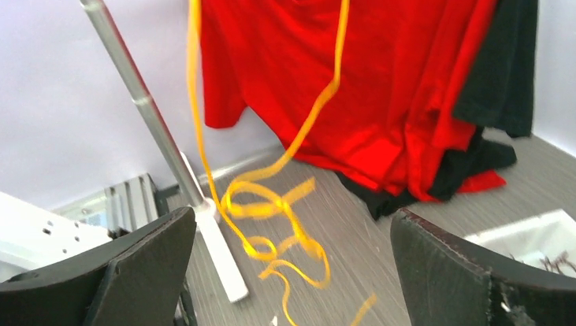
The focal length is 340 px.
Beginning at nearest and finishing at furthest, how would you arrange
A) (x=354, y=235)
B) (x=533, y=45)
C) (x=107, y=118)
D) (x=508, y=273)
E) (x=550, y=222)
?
1. (x=508, y=273)
2. (x=533, y=45)
3. (x=550, y=222)
4. (x=354, y=235)
5. (x=107, y=118)

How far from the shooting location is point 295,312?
466 mm

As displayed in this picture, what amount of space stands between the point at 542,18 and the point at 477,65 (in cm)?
34.7

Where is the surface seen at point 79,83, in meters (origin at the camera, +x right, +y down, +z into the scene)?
(-0.345, -0.131, 0.575)

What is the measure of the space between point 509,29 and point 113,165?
687 millimetres

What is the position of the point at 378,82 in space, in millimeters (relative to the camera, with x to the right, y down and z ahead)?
(129, -115, 485)

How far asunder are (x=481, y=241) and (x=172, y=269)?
1.386ft

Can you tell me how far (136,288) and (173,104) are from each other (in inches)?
24.11

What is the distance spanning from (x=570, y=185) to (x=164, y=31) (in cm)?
73.3

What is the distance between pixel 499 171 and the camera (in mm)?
599

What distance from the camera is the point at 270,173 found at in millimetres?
680

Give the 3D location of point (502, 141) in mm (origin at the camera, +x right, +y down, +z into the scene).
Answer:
(423, -43, 658)

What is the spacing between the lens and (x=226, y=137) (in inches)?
29.71

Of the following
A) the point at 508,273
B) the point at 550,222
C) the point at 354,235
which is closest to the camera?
the point at 508,273

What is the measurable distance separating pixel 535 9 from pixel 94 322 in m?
0.451

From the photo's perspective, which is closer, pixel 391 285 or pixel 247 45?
pixel 391 285

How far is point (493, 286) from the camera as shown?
2.75 inches

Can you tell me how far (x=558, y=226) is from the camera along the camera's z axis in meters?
0.435

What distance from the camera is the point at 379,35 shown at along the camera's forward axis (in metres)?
0.436

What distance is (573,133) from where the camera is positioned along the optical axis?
605 mm

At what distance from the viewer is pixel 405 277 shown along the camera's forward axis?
0.126 m

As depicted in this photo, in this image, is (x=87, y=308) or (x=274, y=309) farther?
(x=274, y=309)

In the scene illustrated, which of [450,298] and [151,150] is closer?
[450,298]
